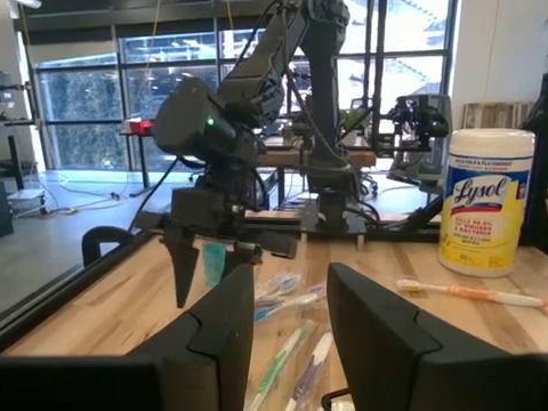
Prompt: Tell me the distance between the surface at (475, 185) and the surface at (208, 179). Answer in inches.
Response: About 15.0 in.

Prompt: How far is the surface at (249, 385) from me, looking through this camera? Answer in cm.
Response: About 34.8 cm.

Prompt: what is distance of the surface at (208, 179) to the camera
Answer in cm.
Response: 39.6 cm or so.

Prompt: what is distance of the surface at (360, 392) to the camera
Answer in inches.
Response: It's 3.3 in away.

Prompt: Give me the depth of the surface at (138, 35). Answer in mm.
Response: It's about 4781 mm away.

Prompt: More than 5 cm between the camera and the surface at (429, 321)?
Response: yes

